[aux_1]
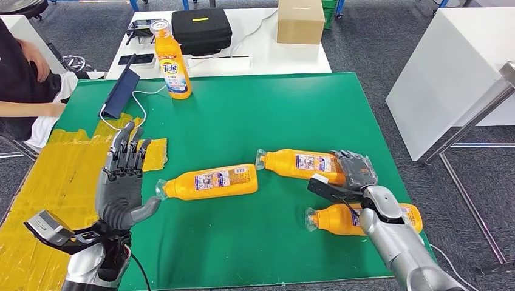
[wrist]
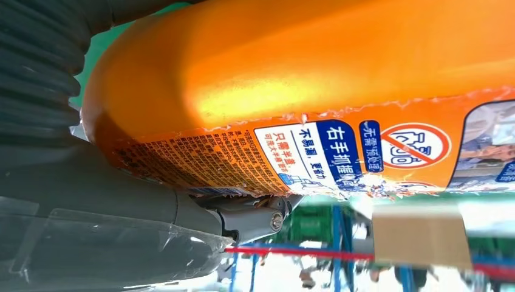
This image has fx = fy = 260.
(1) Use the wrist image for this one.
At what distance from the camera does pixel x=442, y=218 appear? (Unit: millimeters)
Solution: 614 millimeters
